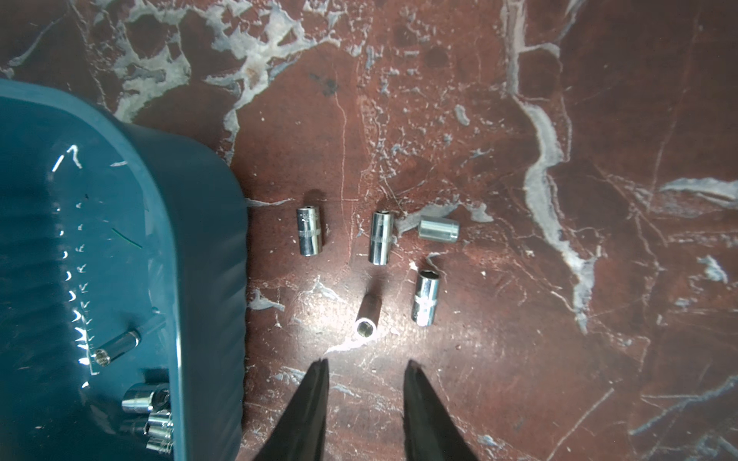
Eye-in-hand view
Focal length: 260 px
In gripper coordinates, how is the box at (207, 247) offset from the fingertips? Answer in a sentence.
To touch the box at (207, 247), the robot must shift its gripper 6.7 cm left, 3.1 cm up and 3.3 cm forward.
